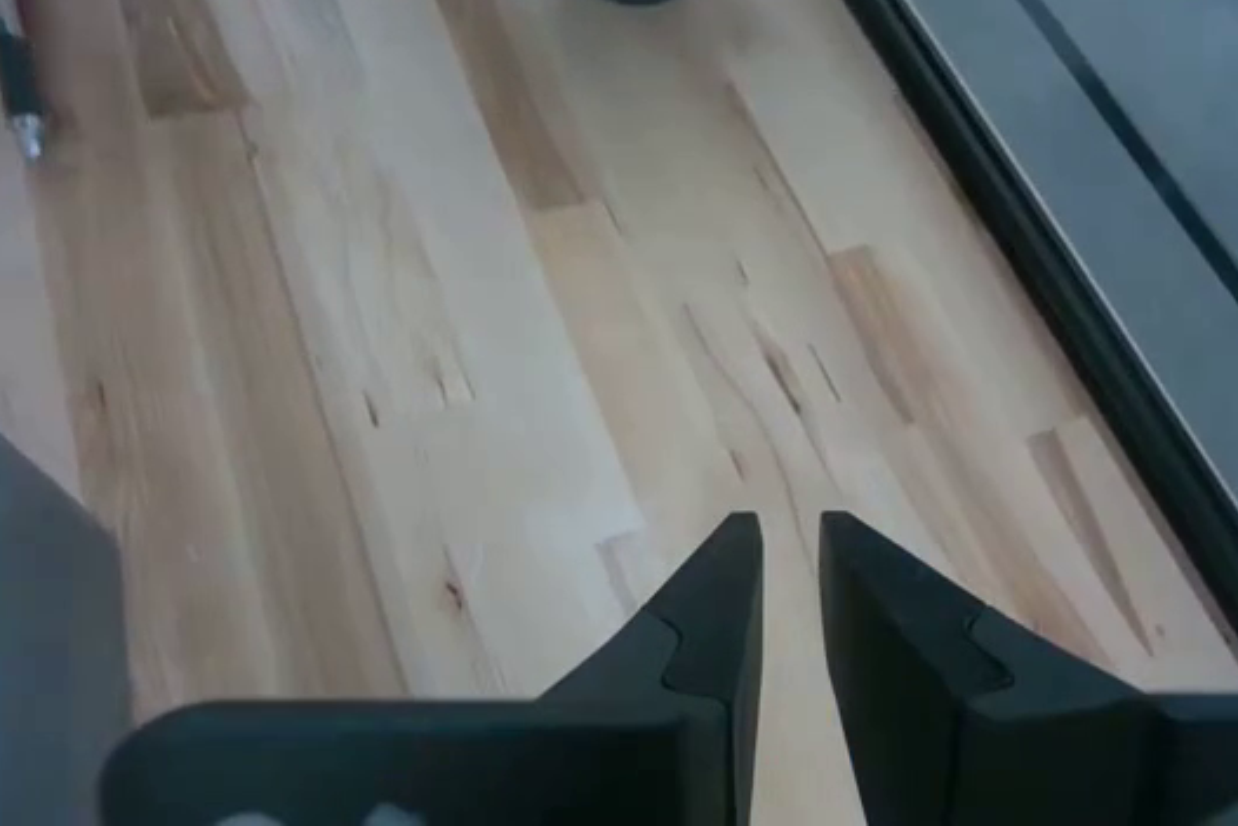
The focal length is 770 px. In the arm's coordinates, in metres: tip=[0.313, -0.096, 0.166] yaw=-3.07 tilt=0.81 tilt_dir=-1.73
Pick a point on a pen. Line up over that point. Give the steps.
Pen: at (10, 48)
Where the gripper would land: (624, 660)
Gap right in the image: about -0.260 m
Gap up in the image: about 0.226 m
Image right, in the arm's axes = (cos(yaw), sin(yaw)) = (cos(-3.07), sin(-3.07)) = (-0.997, -0.072)
Image up, in the arm's axes = (-sin(yaw), cos(yaw)) = (0.072, -0.997)
Move = gap right * image right + gap up * image up = -0.260 * (-0.997, -0.072) + 0.226 * (0.072, -0.997) = (0.275, -0.207) m
New position = tip + move = (0.313, -0.096) + (0.275, -0.207) = (0.588, -0.303) m
Distance to move = sqrt(0.275^2 + (-0.207)^2) = 0.344 m
Lined up before moving (within 0.02 m)? 0.344 >= 0.02, so no
